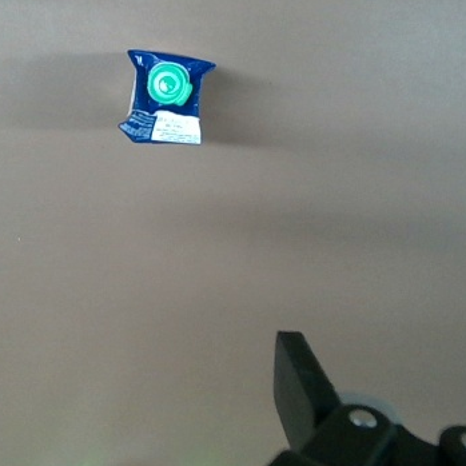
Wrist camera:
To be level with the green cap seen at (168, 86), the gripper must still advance 25 centimeters.
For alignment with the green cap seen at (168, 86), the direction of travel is right.
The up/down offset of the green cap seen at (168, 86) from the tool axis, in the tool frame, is 10 centimeters up.
